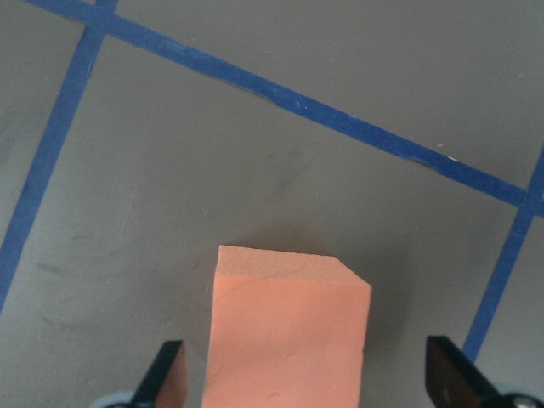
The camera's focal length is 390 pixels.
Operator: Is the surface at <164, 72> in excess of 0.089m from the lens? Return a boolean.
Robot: true
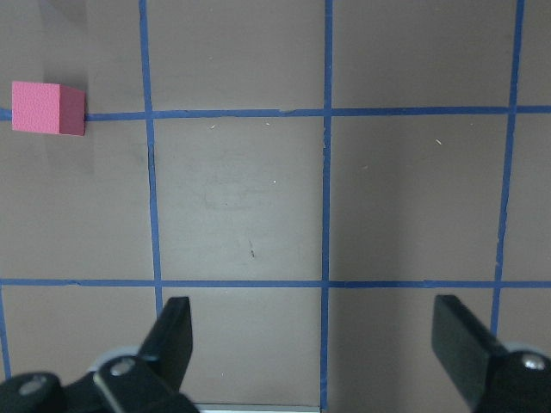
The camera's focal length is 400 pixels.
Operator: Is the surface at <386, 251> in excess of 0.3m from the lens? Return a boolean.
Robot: true
